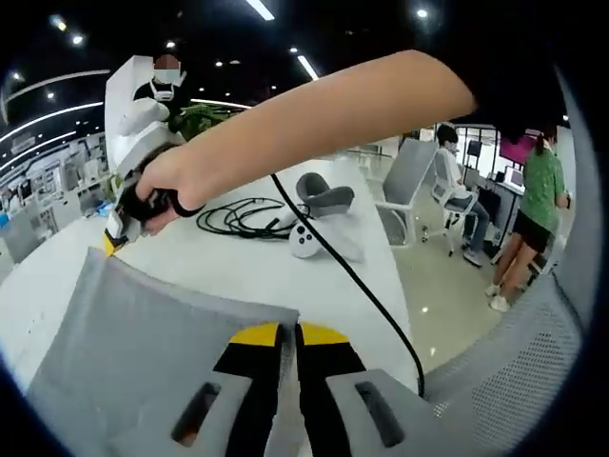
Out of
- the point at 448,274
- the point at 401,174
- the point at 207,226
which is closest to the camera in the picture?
the point at 207,226

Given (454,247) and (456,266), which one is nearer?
(456,266)

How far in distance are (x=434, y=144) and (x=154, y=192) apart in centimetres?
111.6

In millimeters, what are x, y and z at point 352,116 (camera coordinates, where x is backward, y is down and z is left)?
(-111, -74, -35)

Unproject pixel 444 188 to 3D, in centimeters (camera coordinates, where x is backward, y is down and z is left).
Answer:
(-167.1, -45.8, -154.9)

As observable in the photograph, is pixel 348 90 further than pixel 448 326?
No

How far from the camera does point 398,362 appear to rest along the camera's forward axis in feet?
0.56

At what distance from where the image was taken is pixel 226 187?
0.473 feet

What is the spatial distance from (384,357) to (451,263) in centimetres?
217.3

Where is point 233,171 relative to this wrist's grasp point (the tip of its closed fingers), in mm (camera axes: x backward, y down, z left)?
(-9, -93, 43)

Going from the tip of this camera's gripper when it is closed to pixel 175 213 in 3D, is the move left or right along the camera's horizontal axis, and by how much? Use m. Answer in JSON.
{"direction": "left", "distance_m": 0.130}

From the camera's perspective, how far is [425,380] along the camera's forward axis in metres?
0.14

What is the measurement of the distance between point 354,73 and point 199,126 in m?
0.47

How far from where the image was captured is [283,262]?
340 millimetres

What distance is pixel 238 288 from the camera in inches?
10.94

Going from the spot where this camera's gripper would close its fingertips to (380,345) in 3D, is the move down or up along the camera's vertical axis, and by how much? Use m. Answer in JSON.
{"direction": "down", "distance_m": 0.082}

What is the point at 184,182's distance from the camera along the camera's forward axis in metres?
0.14

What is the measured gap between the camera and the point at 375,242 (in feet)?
1.32

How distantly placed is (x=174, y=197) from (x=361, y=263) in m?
0.30

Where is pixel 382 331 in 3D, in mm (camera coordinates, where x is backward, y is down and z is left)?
(-212, 124, -105)

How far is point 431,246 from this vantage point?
1.98m

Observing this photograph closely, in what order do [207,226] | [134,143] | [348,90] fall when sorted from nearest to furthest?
1. [348,90]
2. [134,143]
3. [207,226]

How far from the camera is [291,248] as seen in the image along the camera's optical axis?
360mm

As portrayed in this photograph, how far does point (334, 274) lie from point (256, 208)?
12.84 inches

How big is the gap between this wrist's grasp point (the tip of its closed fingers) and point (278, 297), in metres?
0.15

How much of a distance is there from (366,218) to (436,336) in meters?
1.22

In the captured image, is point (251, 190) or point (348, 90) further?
point (251, 190)
